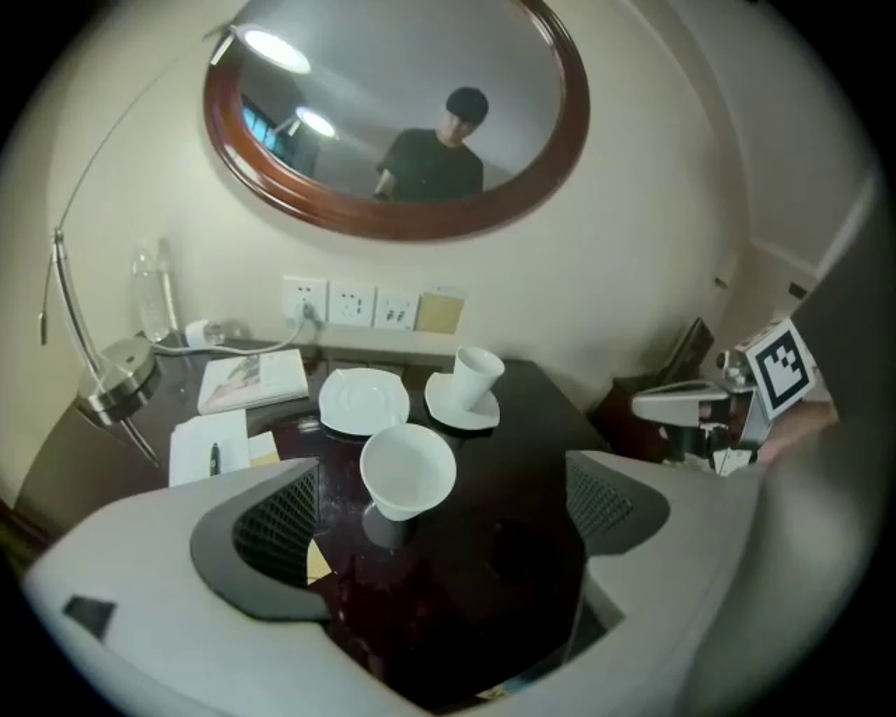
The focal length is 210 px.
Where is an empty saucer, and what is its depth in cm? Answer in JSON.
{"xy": [366, 398], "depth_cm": 33.0}
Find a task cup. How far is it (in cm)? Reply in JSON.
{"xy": [408, 474], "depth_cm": 20.5}
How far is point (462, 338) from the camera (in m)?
0.534
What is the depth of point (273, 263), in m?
0.322
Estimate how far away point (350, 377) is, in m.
0.354
